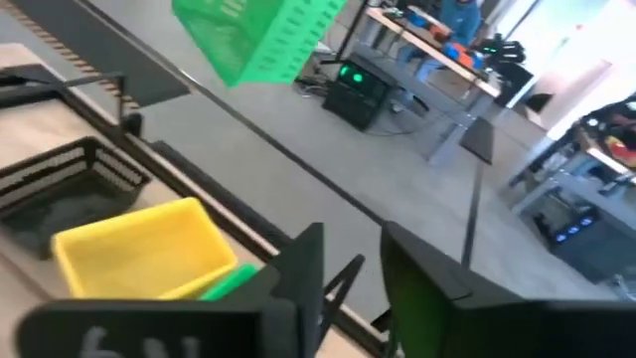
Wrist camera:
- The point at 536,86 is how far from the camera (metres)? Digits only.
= 4.620
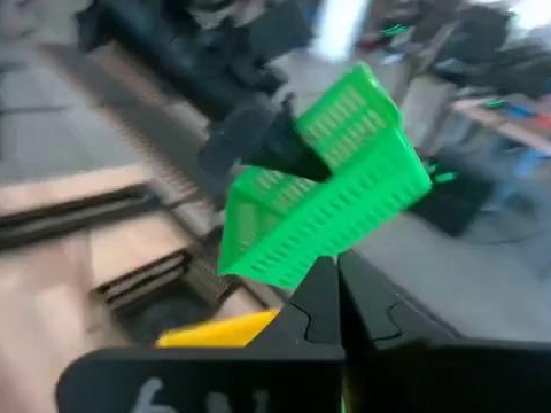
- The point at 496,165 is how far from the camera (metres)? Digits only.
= 2.672
